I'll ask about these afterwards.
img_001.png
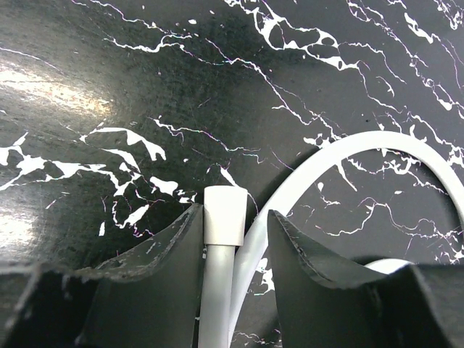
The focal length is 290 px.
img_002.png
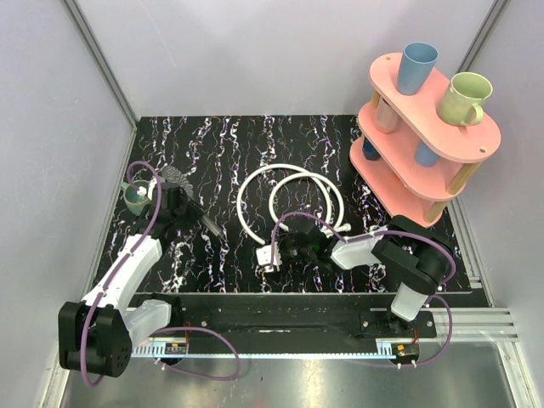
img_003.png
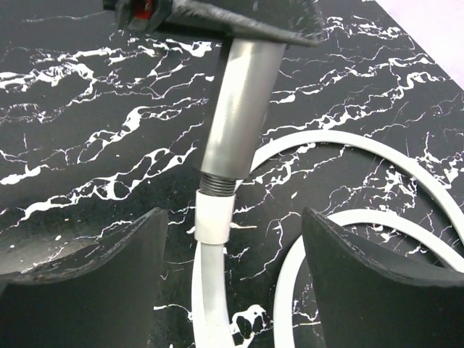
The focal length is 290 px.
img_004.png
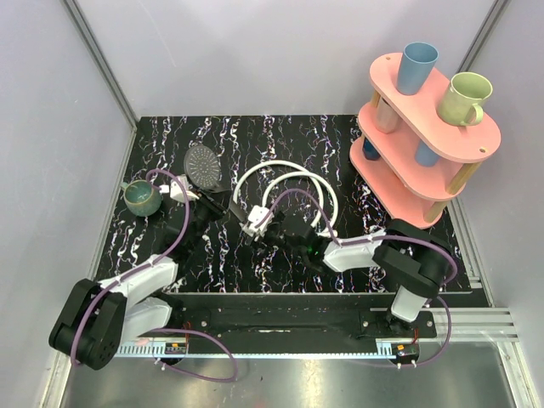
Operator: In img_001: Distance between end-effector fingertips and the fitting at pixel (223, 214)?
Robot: approx. 0.8 cm
